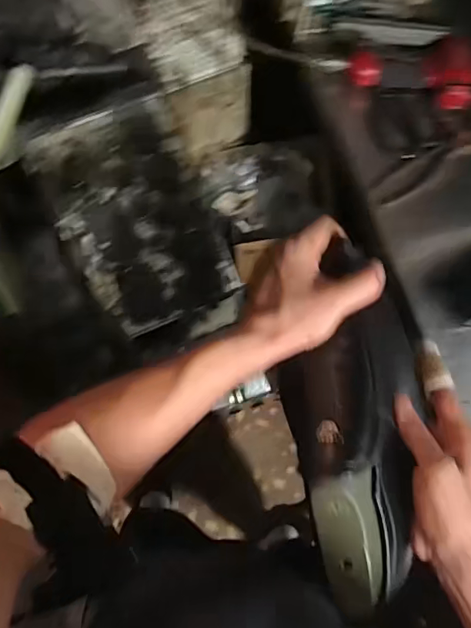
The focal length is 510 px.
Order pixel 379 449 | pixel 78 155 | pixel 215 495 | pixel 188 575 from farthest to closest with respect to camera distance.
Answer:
1. pixel 215 495
2. pixel 78 155
3. pixel 188 575
4. pixel 379 449

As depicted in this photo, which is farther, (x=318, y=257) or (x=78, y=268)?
(x=78, y=268)

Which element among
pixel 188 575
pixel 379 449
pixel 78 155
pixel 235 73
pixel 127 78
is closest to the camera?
pixel 379 449

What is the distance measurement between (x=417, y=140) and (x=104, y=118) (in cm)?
46.0

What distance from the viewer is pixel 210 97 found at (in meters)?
1.013

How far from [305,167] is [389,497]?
1086 millimetres

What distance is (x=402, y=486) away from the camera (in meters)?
0.412

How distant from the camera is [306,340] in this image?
0.410m

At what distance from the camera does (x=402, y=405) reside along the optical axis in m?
0.430

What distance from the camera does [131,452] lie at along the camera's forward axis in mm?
355

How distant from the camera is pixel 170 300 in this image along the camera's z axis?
0.921 m

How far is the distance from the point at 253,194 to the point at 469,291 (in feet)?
1.948

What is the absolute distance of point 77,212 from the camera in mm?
782

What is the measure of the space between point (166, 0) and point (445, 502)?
928 millimetres

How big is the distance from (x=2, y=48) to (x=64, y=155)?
22.5 cm

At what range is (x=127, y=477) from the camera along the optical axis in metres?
0.359

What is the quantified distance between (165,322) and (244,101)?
511 mm

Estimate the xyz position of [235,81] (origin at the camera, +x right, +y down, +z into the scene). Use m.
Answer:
(0.002, -0.463, 1.009)

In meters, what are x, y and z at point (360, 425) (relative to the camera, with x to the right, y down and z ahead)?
(0.099, 0.087, 0.398)

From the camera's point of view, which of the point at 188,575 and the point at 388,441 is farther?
the point at 188,575

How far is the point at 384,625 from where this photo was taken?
43.2 centimetres

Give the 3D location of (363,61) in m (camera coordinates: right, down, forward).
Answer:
(0.186, -0.367, 0.724)

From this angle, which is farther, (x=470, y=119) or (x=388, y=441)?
(x=470, y=119)
